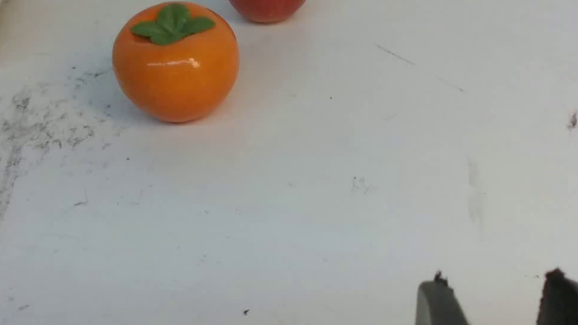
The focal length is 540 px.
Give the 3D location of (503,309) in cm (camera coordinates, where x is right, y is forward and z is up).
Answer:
(10.0, 25.0, -6.9)

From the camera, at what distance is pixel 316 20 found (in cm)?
48.4

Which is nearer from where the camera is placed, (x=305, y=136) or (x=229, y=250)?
(x=229, y=250)

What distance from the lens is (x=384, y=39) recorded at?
0.451m

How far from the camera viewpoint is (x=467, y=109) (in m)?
0.372

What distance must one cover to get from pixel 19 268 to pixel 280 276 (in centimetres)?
13.8

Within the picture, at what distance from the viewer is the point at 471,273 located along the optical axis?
267 millimetres

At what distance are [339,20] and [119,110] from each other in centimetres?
20.8

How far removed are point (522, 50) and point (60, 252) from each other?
36.1 cm

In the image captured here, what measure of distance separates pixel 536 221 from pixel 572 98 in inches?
5.07

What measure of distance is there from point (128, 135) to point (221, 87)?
73mm

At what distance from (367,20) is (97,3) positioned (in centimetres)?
26.1

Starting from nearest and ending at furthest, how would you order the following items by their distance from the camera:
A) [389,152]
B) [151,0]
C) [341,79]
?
[389,152] → [341,79] → [151,0]

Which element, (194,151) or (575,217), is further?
(194,151)

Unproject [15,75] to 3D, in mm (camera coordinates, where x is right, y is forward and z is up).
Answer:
(-217, 434, 69)

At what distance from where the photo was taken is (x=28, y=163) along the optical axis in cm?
35.0

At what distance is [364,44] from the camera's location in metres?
0.448

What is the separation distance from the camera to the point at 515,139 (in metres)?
0.345

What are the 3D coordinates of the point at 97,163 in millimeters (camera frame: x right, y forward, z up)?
(-123, 346, -1)

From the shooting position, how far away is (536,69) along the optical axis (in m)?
0.405

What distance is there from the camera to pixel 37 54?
18.06 inches

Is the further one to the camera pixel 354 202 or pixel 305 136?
pixel 305 136

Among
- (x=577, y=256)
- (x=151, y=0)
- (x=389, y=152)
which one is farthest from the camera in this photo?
(x=151, y=0)
